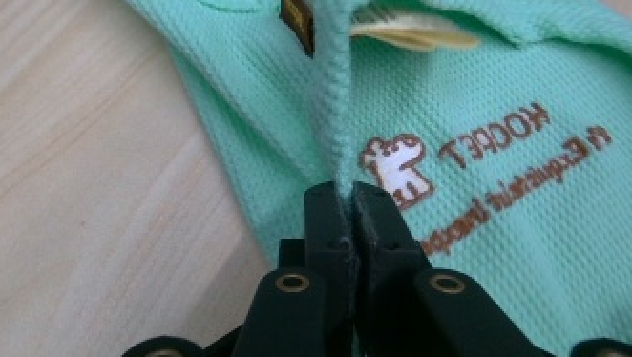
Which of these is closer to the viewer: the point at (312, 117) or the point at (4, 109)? The point at (312, 117) is in front.
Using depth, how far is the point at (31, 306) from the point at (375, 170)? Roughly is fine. Roughly 97 mm in a straight line.
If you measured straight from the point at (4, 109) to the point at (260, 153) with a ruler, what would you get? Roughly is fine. 86 mm
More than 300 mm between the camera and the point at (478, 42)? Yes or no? No.
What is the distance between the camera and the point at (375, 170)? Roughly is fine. It's about 106 mm away.
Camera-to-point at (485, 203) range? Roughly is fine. Looks like 102 mm.
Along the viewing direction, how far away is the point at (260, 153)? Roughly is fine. The camera is 105 mm from the point at (260, 153).
